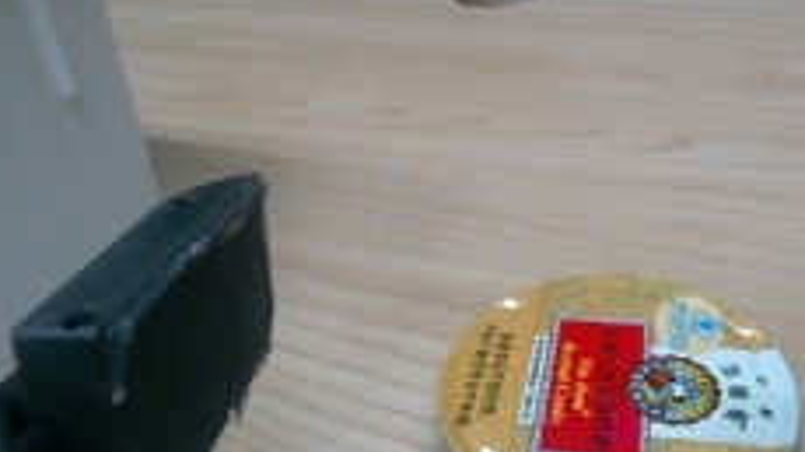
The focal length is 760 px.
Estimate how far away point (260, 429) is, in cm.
18.0
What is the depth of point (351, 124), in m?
0.322
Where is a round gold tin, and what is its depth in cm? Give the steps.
Position in the image: (621, 401)
Edge pixels: (439, 439), (796, 439)
Size in the image = 796 - 439 = 357 px
Real size ≈ 6.5 cm
Depth = focal length × real size / size in the image = 760 × 6.5 / 357 = 13.8 cm
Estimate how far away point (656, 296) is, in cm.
17.4
